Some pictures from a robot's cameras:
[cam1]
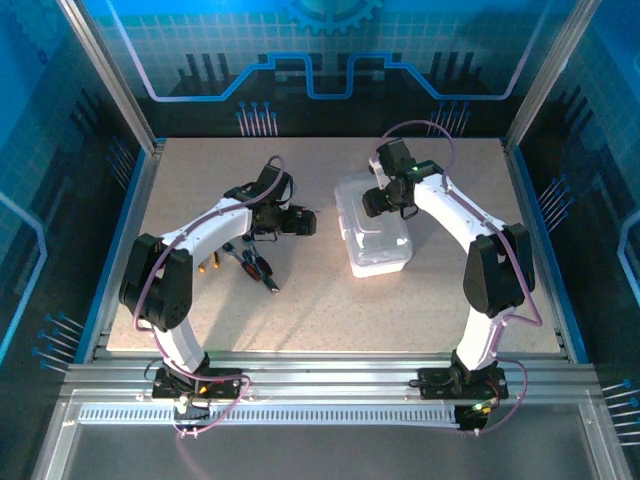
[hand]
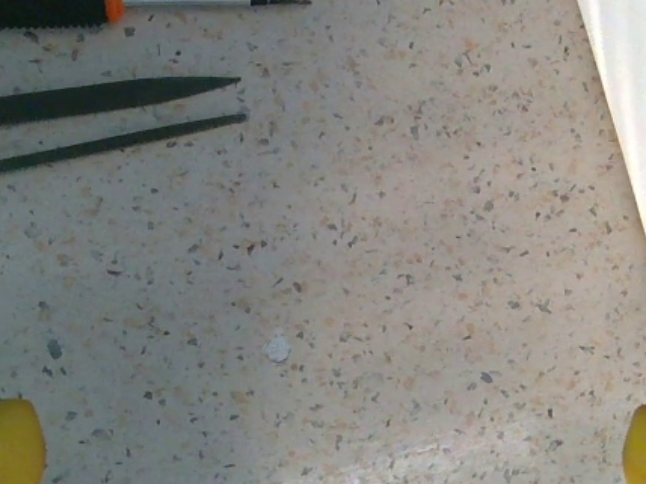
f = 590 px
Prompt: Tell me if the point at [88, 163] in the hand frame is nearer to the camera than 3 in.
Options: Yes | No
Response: No

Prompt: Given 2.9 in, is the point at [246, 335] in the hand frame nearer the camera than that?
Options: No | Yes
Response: No

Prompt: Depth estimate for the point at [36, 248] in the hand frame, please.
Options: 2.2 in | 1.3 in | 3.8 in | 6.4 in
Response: 6.4 in

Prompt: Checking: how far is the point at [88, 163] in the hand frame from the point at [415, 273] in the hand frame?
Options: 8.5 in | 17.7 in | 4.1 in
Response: 4.1 in

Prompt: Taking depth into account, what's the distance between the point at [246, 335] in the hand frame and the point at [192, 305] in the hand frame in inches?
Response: 0.7 in.

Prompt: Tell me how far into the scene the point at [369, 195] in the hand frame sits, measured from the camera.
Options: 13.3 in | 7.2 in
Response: 7.2 in

